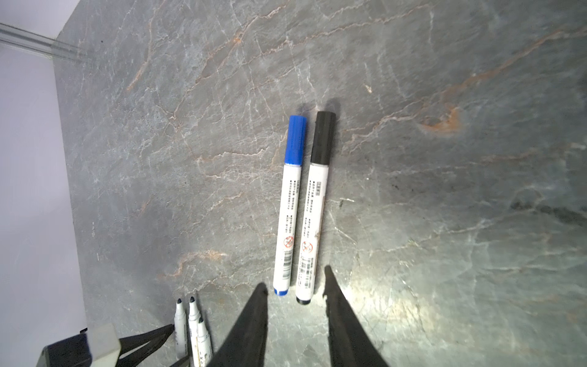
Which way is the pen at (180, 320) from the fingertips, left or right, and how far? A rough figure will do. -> 0.15 metres to the left
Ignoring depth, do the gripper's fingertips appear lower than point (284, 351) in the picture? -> no
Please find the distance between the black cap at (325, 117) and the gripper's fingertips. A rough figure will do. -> 0.10 metres
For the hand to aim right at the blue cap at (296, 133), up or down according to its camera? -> up
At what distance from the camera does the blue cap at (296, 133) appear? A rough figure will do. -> 0.15 metres
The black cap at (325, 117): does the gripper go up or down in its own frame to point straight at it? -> up
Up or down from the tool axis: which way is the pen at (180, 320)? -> down
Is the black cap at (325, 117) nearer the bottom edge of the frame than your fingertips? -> no
